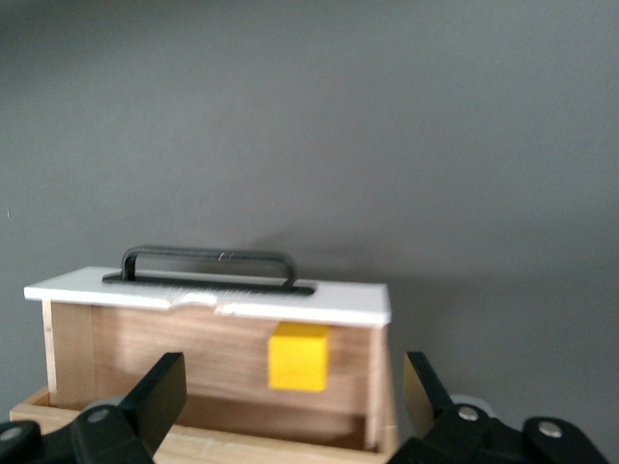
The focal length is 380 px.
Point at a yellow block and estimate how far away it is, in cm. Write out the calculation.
Location: (297, 345)
Edge pixels: (269, 356), (327, 357)
Span in pixels = √((327 - 269)² + (357 - 356)²) = 58 px
Real span ≈ 5.1 cm
Distance = focal length × real span / span in pixels = 380 × 5.1 / 58 = 33.4 cm
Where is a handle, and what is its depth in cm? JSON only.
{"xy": [216, 255], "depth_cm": 34.2}
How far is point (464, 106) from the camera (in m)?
0.429
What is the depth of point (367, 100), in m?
0.440
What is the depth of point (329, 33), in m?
0.432
